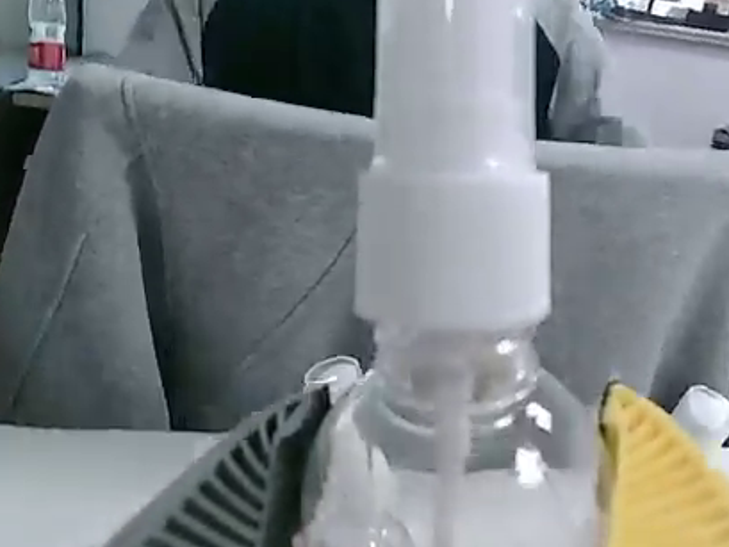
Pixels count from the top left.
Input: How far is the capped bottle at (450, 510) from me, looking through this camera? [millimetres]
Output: 96
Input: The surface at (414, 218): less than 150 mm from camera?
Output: Yes
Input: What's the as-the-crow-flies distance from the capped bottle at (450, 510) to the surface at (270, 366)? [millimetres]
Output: 391
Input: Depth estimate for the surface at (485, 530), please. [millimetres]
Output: 95
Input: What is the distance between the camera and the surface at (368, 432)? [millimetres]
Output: 103
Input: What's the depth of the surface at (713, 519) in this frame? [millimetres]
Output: 91
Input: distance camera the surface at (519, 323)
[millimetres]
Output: 97
